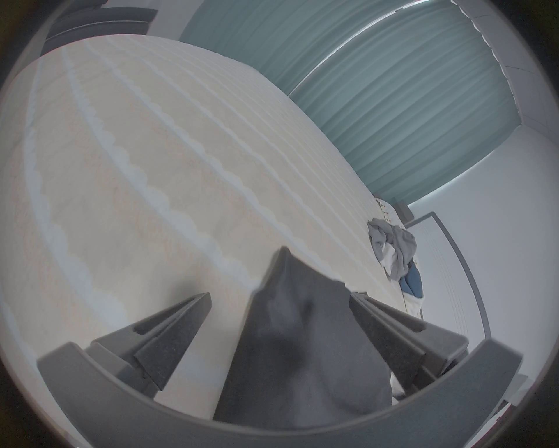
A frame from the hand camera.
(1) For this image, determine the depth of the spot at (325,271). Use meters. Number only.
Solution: 0.195
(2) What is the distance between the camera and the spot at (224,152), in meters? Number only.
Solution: 0.170
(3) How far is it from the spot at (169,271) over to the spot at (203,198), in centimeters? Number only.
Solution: 6.9
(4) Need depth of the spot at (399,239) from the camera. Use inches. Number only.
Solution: 17.5
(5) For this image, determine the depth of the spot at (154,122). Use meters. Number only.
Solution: 0.116
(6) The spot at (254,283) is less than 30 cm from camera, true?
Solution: yes
